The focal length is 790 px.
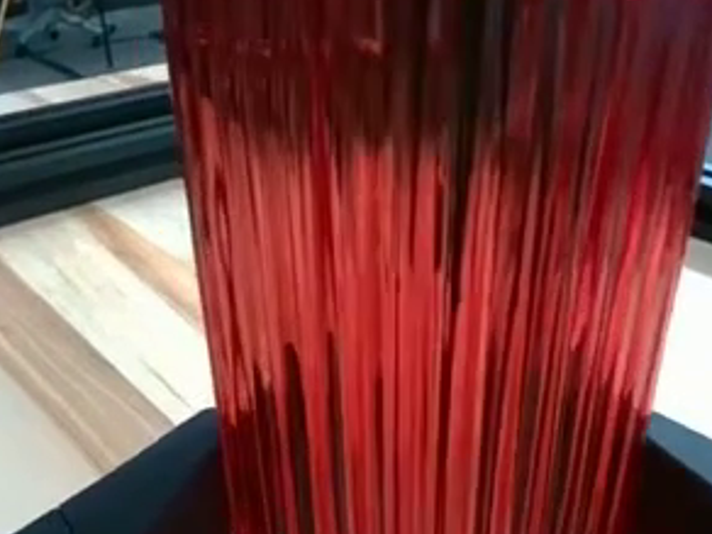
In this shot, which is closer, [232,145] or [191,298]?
[232,145]

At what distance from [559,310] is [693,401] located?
0.470 ft

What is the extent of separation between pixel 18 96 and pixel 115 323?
0.898ft

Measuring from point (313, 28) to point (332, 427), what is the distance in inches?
1.42

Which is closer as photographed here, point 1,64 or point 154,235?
point 154,235

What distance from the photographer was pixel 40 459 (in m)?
0.178

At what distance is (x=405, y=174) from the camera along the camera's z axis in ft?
0.203

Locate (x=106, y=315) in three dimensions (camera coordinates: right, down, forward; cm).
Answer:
(-7.4, 1.4, 23.5)

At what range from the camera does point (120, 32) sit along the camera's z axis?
13.944ft

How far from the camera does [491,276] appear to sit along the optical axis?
0.065m

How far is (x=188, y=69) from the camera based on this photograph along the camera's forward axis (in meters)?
0.068

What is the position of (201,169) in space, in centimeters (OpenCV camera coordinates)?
(-1.4, -0.9, 7.2)

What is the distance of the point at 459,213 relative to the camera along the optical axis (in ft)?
0.207

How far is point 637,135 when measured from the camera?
6.2cm

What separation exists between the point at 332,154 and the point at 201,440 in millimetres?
44

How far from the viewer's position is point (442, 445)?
2.88 inches

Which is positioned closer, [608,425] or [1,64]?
[608,425]
